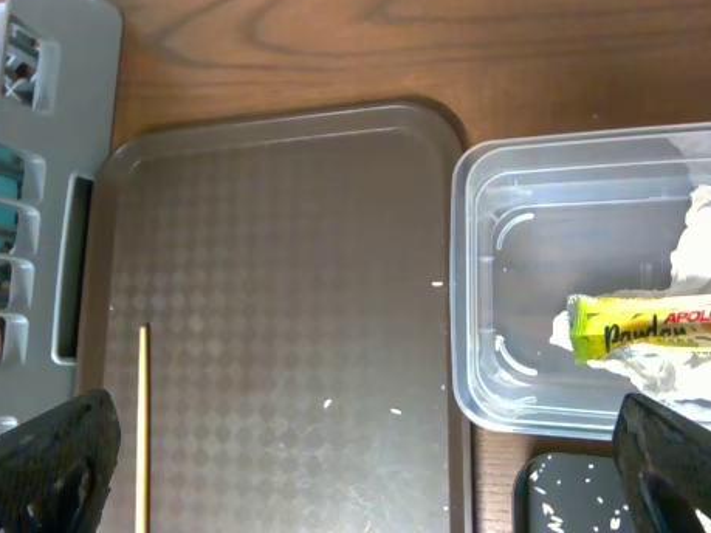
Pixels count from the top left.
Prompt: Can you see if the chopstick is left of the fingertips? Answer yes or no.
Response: yes

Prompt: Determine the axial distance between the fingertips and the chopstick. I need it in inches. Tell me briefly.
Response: Around 10.3 inches to go.

